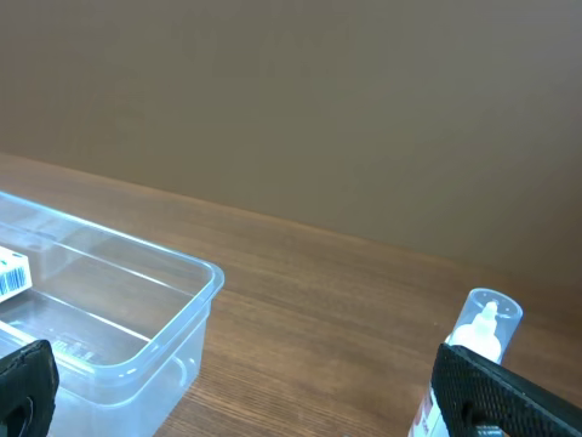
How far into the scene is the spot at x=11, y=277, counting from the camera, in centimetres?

about 34 cm

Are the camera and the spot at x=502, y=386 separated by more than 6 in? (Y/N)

N

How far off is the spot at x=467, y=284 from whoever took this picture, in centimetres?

about 55 cm

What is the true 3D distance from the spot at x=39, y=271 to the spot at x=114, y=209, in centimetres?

about 22 cm

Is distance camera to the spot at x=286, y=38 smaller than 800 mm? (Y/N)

Y

